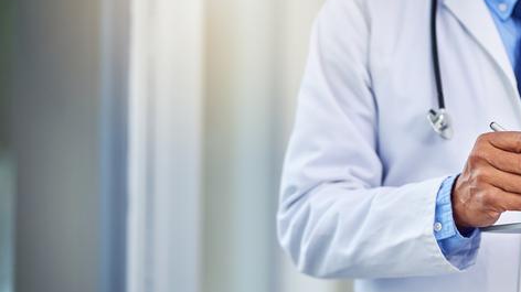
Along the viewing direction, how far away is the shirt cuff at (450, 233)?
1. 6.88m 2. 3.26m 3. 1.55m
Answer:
3
